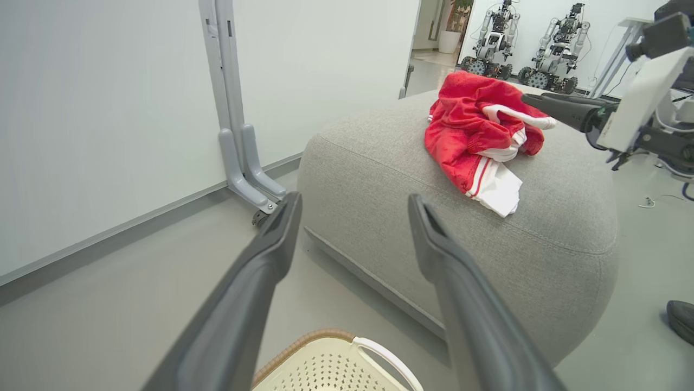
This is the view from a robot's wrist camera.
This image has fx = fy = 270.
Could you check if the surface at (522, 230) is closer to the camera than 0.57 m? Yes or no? yes
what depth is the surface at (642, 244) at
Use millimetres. I'd estimate 855 mm.
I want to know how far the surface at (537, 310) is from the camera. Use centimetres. Estimated at 33.3 cm.
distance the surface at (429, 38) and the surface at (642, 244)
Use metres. Roughly 4.609 m in a straight line.
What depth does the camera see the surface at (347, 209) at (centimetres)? Close to 48.3 cm.
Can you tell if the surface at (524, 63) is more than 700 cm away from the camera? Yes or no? no
